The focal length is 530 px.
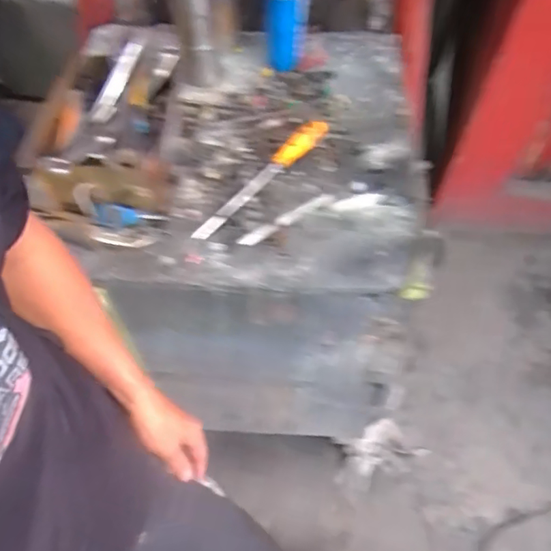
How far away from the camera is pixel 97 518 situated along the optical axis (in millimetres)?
438

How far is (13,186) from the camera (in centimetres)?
31.4

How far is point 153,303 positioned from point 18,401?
20.46 inches

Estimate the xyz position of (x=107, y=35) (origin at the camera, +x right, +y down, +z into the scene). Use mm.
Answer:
(-328, -467, 1033)

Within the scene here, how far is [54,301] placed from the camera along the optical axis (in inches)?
19.91

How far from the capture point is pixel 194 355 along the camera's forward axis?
3.075 ft

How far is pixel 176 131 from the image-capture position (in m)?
0.907

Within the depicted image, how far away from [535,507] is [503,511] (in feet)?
0.268

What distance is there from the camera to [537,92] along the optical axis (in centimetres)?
136.8

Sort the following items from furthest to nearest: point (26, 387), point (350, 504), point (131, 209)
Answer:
point (350, 504)
point (131, 209)
point (26, 387)

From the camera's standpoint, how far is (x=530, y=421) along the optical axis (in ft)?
4.736

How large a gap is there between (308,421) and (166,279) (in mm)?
512

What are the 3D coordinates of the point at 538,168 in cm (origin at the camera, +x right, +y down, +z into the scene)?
(77.3, -31.6, 156.0)

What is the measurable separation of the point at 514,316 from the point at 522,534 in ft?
2.002

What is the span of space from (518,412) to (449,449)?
23.0 centimetres

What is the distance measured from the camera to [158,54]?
84.8cm

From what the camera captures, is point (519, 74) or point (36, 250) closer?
point (36, 250)

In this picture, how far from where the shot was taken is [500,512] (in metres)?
1.315

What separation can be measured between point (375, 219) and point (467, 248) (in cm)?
110.7

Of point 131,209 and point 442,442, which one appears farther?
point 442,442

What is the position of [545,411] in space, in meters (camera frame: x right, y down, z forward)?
(0.740, 0.373, 1.455)

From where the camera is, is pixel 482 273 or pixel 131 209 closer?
pixel 131 209

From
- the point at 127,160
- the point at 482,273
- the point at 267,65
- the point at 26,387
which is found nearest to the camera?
the point at 26,387
